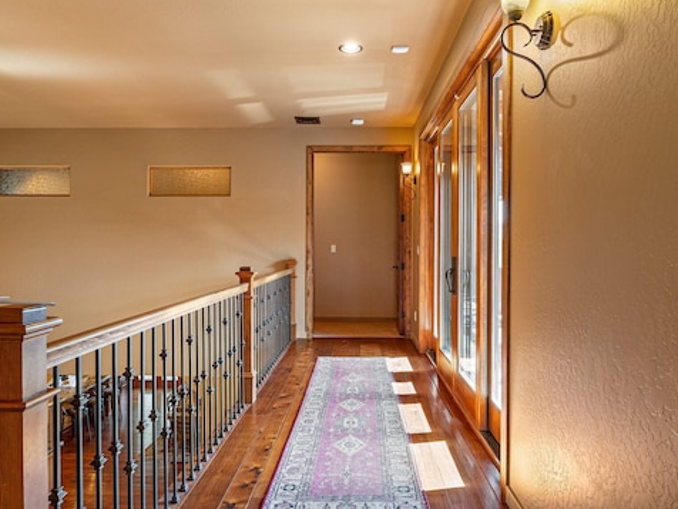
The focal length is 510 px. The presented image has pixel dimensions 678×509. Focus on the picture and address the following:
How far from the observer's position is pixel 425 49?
3.77 m

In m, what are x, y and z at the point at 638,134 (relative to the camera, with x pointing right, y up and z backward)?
(0.72, 0.29, -1.21)

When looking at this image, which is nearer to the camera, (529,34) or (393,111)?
(529,34)

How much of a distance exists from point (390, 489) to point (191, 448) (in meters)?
0.97

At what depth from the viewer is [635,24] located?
1223mm

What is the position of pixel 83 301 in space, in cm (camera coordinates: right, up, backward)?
(-313, -58, -635)

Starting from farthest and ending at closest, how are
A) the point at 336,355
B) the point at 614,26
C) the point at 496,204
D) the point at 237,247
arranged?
the point at 237,247
the point at 336,355
the point at 496,204
the point at 614,26

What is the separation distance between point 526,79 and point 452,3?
131cm

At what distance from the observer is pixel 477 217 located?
2992 mm

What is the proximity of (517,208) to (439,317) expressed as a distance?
2.68 meters

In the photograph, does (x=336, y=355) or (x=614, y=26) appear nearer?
(x=614, y=26)

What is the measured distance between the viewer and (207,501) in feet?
7.56

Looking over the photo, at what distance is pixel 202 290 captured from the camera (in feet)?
20.7

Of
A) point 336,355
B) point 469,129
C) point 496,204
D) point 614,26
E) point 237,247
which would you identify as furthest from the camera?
point 237,247

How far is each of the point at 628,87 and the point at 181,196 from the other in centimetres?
576

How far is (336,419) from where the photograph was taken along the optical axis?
3.34m

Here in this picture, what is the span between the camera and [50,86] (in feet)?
15.5

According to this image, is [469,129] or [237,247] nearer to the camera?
[469,129]

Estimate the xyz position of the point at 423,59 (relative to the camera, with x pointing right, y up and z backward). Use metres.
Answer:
(0.66, 1.52, -3.98)

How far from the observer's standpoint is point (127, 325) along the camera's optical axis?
6.08 ft

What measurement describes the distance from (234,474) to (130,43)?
9.75 feet

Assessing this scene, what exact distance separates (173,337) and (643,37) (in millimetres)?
2207

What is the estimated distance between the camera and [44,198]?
6384 mm
